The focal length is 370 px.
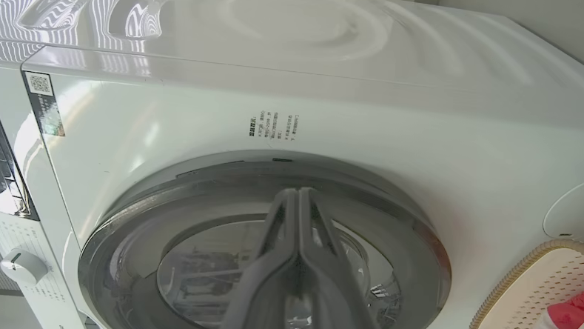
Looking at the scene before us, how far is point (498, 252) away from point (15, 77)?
2.008 feet

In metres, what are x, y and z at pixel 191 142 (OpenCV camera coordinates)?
(-0.108, -0.023, 0.388)

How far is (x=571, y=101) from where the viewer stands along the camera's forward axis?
423mm

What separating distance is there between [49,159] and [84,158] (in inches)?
1.56

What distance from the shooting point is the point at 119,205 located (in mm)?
399

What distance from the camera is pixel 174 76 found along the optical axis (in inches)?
13.96

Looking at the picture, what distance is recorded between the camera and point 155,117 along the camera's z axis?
0.370 meters

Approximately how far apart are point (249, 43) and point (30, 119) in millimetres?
253

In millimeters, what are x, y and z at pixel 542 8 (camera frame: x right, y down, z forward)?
(479, -299, 690)

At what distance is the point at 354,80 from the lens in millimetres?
386

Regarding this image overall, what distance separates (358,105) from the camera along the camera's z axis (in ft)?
1.193

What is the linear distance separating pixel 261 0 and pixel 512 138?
457mm

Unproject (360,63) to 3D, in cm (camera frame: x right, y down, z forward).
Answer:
(8.1, -11.9, 42.8)

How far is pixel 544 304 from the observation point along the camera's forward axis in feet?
1.678

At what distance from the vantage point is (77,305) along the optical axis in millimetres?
557

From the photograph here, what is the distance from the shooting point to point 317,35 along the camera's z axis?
19.90 inches

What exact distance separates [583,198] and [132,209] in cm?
54.1

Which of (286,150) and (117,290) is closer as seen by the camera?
(286,150)

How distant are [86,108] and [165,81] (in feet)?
0.294

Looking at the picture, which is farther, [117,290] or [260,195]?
[117,290]
